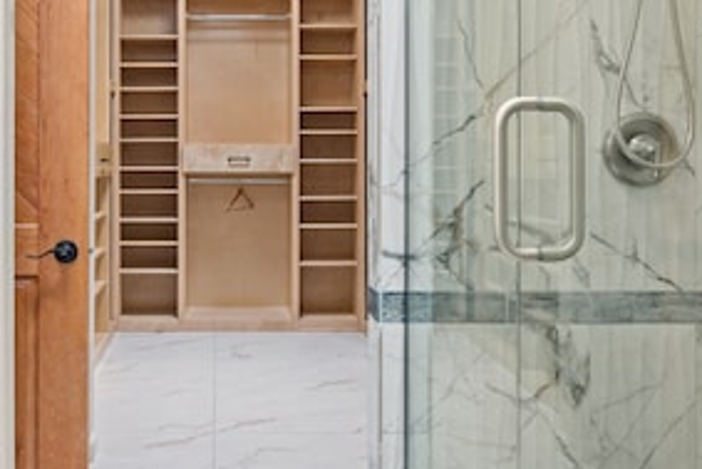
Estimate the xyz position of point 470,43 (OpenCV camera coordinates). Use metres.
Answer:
(0.24, -0.40, 1.84)

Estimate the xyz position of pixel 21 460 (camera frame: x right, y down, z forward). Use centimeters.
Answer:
(-90, 61, 228)

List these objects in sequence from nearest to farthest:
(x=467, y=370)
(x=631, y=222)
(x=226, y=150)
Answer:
(x=631, y=222) → (x=467, y=370) → (x=226, y=150)

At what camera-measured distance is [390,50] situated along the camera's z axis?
2.12 meters

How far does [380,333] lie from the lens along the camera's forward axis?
2.16 m

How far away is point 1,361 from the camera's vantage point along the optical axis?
1972 millimetres

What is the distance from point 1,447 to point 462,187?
1226mm

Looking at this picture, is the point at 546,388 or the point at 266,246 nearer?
the point at 546,388

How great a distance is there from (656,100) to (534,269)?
14.6 inches

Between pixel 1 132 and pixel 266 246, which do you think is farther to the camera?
pixel 266 246

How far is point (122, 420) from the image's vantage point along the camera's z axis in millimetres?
3733

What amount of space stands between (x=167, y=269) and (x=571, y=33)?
4511mm

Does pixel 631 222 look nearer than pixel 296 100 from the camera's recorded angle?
Yes

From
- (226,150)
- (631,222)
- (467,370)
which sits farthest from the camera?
(226,150)

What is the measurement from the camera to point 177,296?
226 inches

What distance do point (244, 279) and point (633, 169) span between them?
178 inches

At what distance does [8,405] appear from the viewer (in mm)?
2022

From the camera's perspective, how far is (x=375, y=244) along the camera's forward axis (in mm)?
2185

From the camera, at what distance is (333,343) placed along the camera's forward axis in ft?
17.8

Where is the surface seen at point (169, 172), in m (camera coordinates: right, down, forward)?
(-1.23, -0.42, 5.70)

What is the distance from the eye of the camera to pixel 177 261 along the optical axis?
18.8 feet

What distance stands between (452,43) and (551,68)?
1.17 feet

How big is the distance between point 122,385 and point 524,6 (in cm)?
324
